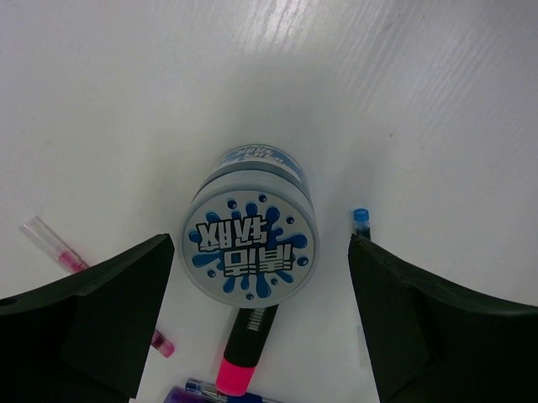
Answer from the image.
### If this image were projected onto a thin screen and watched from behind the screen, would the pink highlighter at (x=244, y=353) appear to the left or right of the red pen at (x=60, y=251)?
Left

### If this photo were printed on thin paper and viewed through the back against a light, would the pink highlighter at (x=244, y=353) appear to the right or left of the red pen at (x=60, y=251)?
Left

